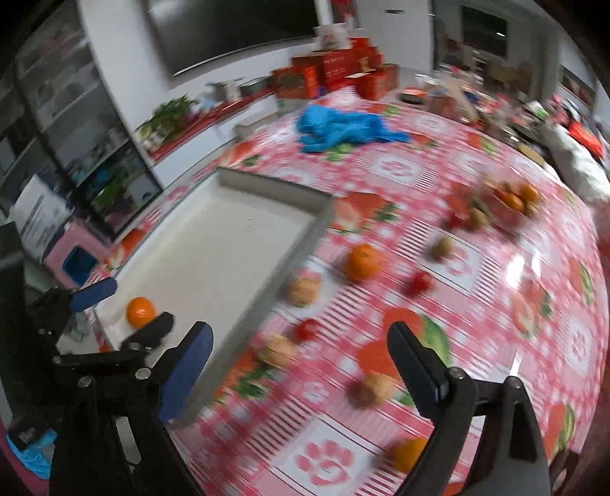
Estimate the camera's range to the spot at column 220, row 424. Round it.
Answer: 17 centimetres
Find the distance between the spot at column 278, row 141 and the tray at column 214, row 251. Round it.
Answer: 27 centimetres
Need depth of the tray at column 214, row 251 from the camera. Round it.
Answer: 28 centimetres
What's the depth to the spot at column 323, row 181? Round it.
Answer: 33 centimetres
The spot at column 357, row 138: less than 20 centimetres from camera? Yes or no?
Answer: no
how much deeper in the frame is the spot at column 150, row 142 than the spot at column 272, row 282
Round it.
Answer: 99 centimetres
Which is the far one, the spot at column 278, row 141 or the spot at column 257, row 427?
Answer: the spot at column 278, row 141
